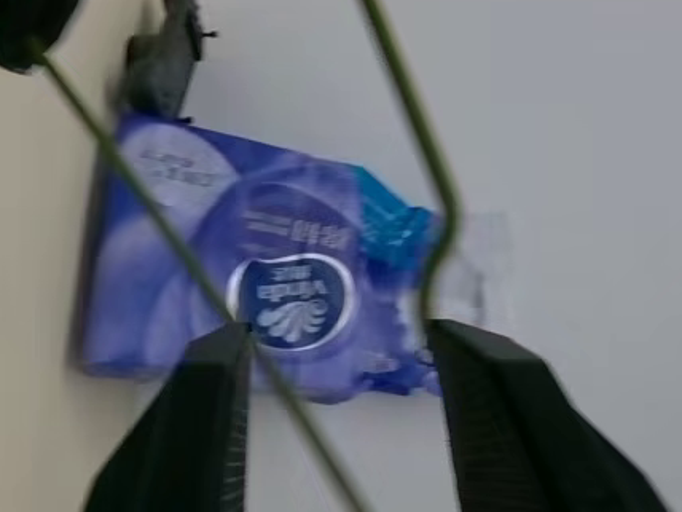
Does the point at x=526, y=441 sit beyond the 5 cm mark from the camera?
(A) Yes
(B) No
(A) Yes
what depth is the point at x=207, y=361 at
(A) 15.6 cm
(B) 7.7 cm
(B) 7.7 cm
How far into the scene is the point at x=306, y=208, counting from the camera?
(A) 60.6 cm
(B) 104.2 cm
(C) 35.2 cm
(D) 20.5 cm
(A) 60.6 cm
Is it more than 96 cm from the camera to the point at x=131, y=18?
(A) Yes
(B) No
(B) No
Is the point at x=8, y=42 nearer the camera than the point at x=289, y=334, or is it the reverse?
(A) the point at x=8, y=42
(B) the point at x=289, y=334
(A) the point at x=8, y=42
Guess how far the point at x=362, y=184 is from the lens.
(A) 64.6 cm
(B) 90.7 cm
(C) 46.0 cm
(A) 64.6 cm
